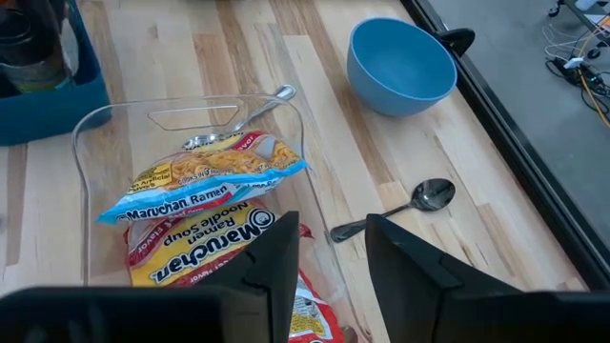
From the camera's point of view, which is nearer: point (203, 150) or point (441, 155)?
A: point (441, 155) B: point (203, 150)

B

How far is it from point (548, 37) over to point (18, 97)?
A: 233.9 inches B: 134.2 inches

B

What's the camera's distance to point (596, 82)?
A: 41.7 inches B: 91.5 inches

B

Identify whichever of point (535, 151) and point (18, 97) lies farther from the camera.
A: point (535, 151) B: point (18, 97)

A

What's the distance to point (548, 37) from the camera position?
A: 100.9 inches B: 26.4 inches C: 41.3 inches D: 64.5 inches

A

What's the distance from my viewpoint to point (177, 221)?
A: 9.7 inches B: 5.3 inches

A

